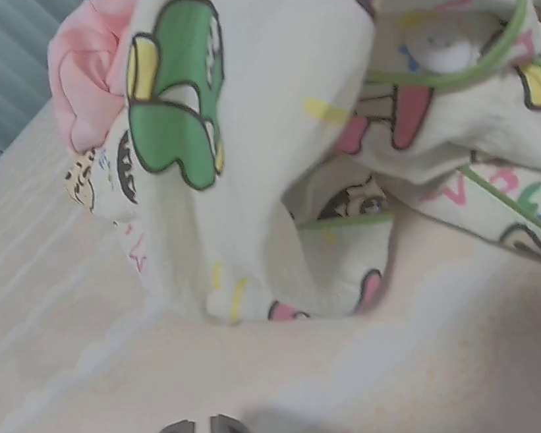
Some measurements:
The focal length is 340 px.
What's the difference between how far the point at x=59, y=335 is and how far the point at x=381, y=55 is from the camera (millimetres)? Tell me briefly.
Around 96 mm deeper.
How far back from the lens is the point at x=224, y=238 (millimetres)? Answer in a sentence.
It's 87 mm away.
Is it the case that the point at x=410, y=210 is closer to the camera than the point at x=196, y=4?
no
